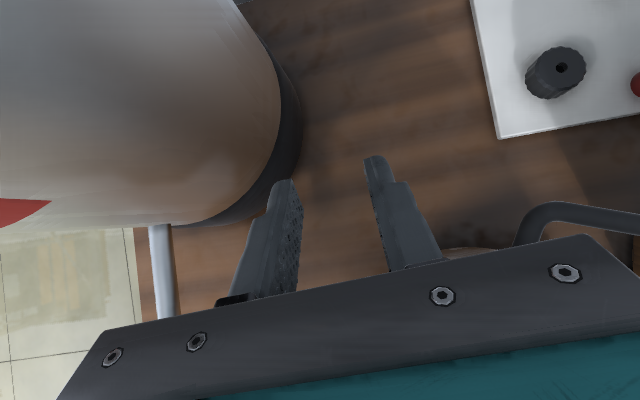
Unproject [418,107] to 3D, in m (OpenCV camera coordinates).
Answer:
(0.097, -0.091, 0.302)

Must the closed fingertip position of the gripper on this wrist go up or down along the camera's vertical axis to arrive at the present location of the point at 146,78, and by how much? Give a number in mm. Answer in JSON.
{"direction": "up", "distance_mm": 40}

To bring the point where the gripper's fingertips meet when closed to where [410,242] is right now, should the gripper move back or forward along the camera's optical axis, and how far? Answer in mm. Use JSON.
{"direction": "back", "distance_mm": 65}

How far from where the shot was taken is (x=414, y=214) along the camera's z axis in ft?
0.32

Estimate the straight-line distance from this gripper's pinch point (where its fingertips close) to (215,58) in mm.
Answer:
87

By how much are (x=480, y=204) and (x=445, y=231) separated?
0.04 meters

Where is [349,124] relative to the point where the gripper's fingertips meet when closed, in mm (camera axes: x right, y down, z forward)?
(24, -70, 162)

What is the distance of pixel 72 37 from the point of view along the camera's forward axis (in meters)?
0.09

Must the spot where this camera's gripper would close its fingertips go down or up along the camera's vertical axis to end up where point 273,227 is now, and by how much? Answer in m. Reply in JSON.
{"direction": "down", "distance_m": 0.018}

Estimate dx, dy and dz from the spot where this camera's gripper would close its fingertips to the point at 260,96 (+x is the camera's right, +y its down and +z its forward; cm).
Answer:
(-4.7, -6.5, 6.2)

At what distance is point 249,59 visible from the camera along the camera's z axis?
197 millimetres

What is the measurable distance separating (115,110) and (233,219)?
19.7cm

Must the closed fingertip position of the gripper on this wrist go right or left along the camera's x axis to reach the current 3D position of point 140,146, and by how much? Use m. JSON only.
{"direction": "left", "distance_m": 0.083}

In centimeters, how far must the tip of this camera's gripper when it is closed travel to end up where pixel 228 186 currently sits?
10.4

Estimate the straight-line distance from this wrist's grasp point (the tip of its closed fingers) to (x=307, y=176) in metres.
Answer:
0.17

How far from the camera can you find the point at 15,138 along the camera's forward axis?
0.09 metres

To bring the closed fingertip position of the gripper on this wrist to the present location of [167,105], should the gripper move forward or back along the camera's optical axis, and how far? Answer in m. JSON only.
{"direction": "back", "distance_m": 0.019}

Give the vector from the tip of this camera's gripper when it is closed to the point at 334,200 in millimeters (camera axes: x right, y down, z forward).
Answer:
(9, 8, 161)

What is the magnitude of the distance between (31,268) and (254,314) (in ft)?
5.53

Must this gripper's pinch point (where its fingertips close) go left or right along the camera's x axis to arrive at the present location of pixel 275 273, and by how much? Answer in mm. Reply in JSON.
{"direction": "left", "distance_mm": 20}
